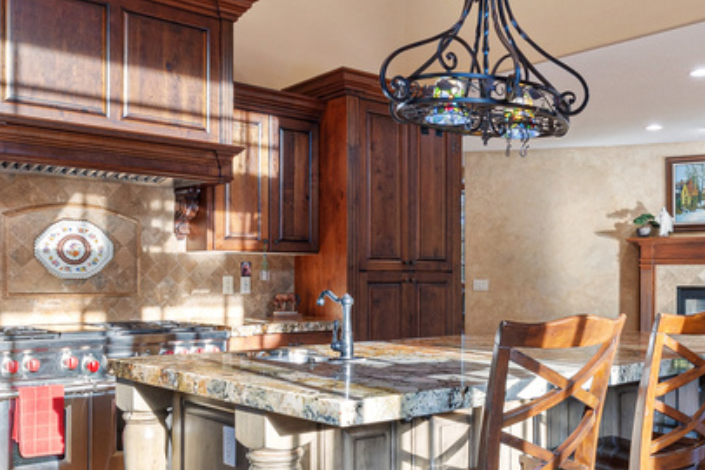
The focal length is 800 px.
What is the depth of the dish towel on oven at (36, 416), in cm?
367.8
